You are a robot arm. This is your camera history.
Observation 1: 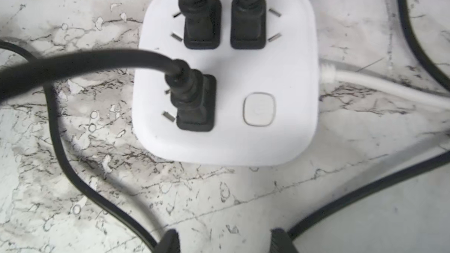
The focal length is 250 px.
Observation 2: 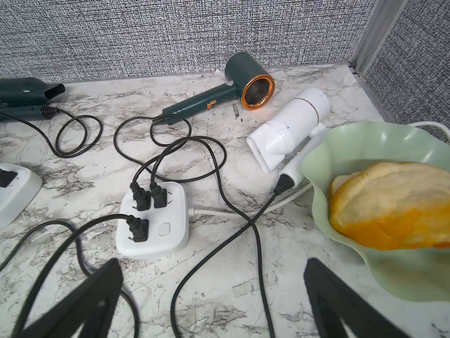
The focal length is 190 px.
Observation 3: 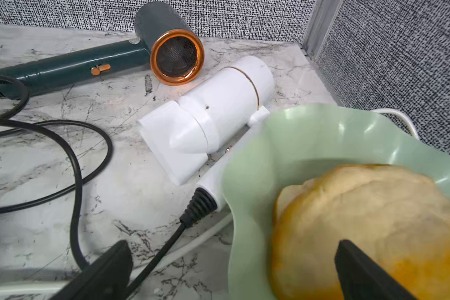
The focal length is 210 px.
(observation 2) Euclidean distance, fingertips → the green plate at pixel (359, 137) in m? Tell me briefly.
Roughly 0.319 m.

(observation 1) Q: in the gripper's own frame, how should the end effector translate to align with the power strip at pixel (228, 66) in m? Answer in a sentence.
Move the gripper 0.000 m right and 0.044 m up.

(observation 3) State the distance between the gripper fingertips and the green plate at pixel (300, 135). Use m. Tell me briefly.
0.152 m.

